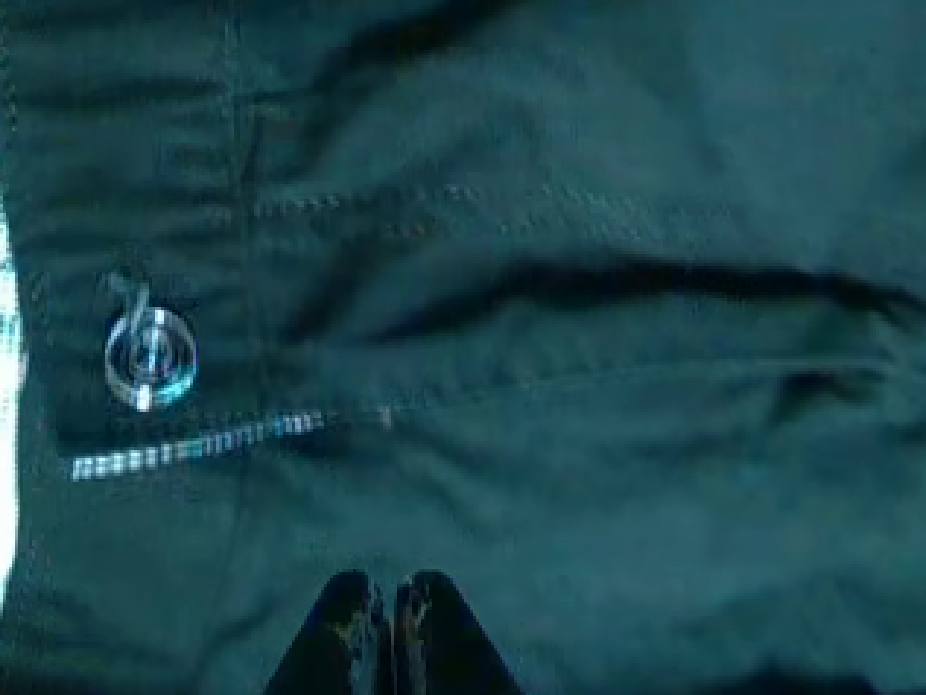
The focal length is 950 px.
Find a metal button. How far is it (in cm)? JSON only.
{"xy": [147, 340], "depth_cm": 17.8}
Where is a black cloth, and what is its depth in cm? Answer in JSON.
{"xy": [673, 118], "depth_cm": 19.3}
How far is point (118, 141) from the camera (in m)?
0.165
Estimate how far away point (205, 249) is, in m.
0.176
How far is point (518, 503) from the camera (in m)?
0.213
